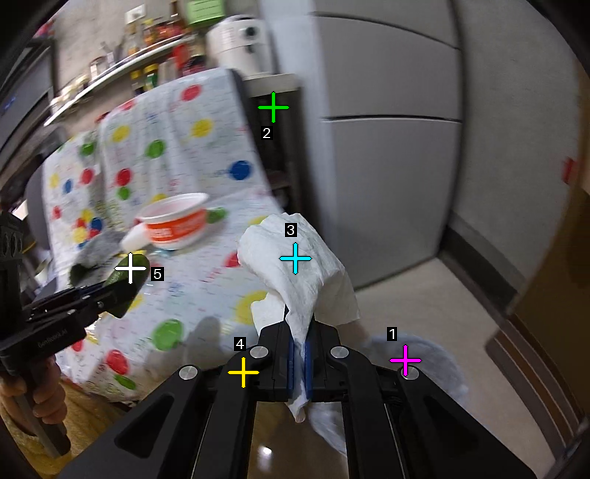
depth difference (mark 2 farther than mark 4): 0.48 m
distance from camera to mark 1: 0.41 m
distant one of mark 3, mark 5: Mark 5
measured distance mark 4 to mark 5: 0.16 m
